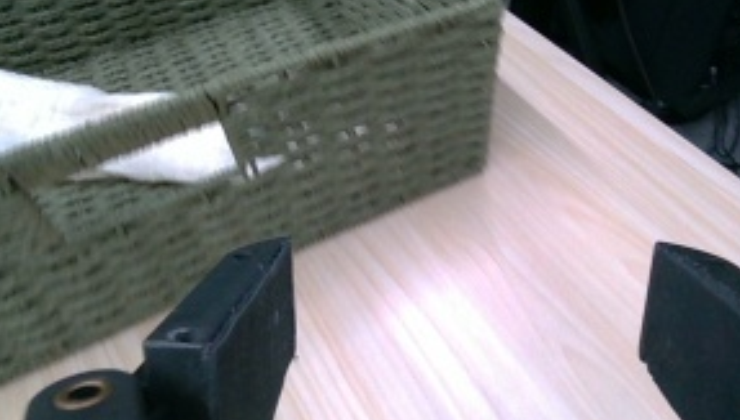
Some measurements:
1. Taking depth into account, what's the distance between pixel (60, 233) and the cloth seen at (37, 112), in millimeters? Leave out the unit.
180
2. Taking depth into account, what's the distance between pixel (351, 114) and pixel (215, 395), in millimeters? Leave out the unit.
229
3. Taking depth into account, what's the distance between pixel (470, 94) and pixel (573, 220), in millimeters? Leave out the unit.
101
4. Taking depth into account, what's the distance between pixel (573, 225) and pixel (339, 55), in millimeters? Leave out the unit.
175
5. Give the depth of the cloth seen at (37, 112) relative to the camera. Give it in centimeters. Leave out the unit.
39.1
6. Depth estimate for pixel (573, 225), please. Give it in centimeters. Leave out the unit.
33.3
